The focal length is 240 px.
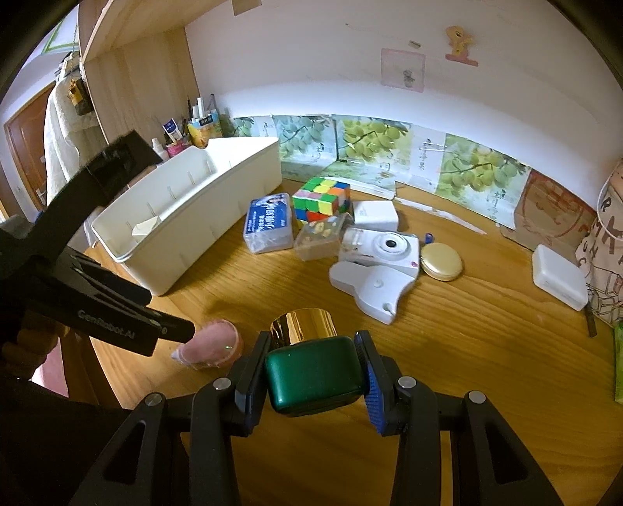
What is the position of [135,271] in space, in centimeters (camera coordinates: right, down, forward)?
(-20.9, -0.4, 22.1)

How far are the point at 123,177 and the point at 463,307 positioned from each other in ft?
0.999

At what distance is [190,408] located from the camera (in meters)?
0.065

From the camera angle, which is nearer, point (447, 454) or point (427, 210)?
point (447, 454)

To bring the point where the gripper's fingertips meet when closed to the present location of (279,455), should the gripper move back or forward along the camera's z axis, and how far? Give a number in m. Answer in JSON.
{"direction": "forward", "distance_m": 0.026}

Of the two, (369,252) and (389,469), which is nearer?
(389,469)

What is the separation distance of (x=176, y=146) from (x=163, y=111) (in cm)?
12.3

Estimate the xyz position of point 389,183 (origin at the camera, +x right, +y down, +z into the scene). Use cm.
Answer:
(12.6, -15.7, 38.0)

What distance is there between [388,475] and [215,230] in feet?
1.138

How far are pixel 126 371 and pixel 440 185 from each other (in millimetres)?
553

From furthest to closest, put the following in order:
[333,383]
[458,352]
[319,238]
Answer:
[319,238], [458,352], [333,383]

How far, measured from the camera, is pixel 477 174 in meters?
0.310

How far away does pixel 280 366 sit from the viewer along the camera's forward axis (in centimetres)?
8.5

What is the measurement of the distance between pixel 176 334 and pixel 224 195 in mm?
216

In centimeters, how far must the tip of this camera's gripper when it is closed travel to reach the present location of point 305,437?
10.2

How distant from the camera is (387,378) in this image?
0.077 meters

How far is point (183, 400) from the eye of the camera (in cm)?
6.8

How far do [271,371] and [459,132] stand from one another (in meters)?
0.408

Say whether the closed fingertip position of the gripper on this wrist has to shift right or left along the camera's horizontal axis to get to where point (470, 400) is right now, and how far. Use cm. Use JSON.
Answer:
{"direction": "right", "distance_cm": 5.2}

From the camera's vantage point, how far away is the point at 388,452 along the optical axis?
14.8cm

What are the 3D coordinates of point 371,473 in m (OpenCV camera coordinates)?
(0.044, 0.156, 0.138)

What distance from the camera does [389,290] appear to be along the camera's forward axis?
0.737 feet

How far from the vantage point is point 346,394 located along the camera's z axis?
0.260 ft

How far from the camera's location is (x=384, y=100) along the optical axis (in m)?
0.312

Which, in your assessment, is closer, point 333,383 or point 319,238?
point 333,383

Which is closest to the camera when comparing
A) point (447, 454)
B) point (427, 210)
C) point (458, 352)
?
point (447, 454)

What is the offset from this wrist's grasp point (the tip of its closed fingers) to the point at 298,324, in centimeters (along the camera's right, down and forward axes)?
(-0.8, -1.6, -2.8)
